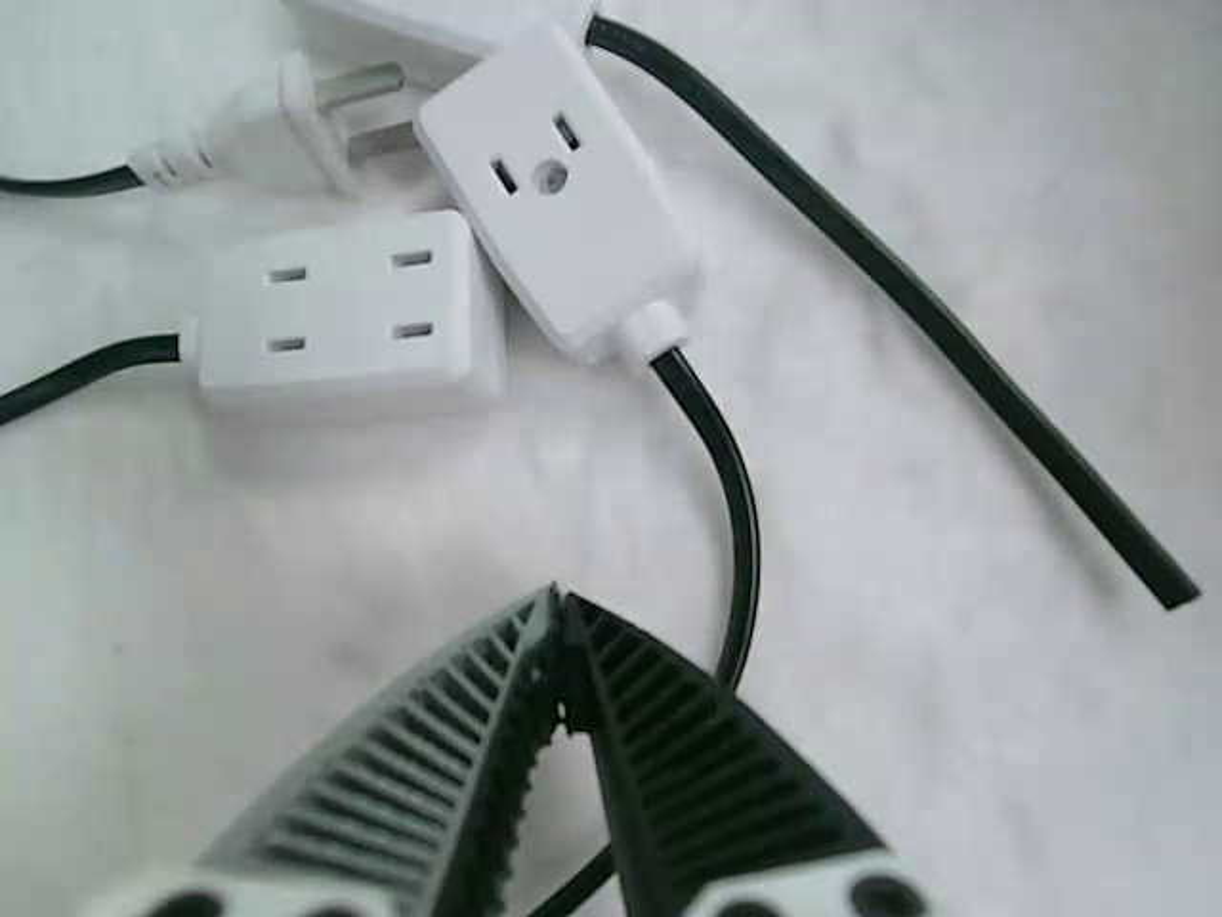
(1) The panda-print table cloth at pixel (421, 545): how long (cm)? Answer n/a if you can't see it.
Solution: n/a
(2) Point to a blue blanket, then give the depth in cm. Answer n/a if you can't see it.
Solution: n/a
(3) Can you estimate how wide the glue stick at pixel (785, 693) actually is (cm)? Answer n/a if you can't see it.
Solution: n/a
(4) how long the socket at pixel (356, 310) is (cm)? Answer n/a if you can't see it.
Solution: 5.0 centimeters
